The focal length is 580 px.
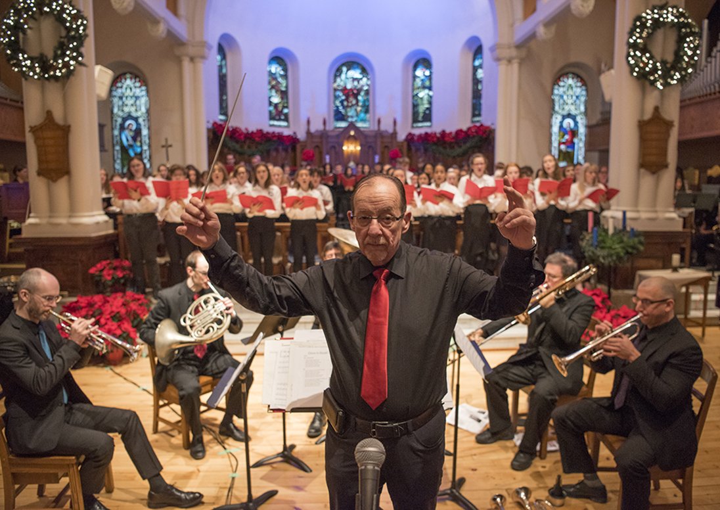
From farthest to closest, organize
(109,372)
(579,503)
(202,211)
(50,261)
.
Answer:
1. (50,261)
2. (109,372)
3. (579,503)
4. (202,211)

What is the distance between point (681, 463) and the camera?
294 cm

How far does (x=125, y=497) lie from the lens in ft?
11.4

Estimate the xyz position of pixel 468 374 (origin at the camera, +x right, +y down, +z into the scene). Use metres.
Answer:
(1.05, 1.16, 5.61)

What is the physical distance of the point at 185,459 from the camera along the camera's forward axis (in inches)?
156

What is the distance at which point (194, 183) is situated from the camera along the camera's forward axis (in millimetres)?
7520

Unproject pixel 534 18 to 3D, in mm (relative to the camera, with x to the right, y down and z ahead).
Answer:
(3267, -4436, 10844)

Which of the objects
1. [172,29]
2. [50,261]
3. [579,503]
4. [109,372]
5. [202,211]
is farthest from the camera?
[172,29]

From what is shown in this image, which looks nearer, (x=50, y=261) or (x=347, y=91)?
(x=50, y=261)

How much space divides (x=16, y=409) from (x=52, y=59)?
490cm

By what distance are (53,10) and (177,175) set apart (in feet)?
7.19

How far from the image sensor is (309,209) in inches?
281

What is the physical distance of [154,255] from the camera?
704cm

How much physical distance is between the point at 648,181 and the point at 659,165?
226 millimetres

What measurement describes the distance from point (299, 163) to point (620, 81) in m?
9.14

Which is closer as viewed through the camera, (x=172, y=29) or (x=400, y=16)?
(x=172, y=29)

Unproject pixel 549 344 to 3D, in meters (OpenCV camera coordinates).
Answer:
(1.32, 0.62, 4.03)

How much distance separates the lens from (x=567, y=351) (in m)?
3.98

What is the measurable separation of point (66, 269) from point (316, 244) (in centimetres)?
294

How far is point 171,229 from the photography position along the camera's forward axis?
695cm

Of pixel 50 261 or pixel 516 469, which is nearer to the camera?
pixel 516 469

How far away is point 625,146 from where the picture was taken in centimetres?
736

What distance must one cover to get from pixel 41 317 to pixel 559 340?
3226mm
